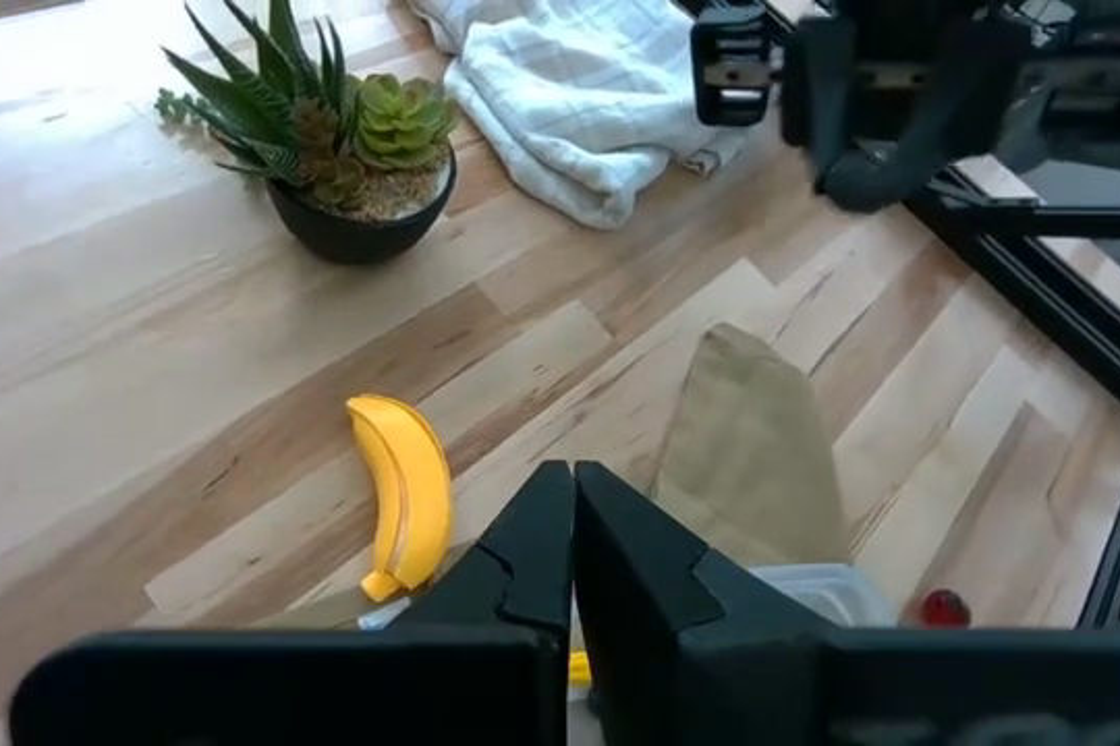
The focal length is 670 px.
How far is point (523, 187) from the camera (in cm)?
45.6
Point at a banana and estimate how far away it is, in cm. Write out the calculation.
Position in the image: (395, 434)
Edges: (394, 400), (410, 586)
Apparent span = sqrt((410 - 394)^2 + (586 - 400)^2) = 187 px
Physical span: about 8.8 cm
Distance from the camera = focal length * physical span / apparent span = 670 * 8.8 / 187 = 31.5 cm
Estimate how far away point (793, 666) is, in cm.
4.0
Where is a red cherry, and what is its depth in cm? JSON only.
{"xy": [946, 612], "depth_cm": 38.5}
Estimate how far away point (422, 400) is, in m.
0.360
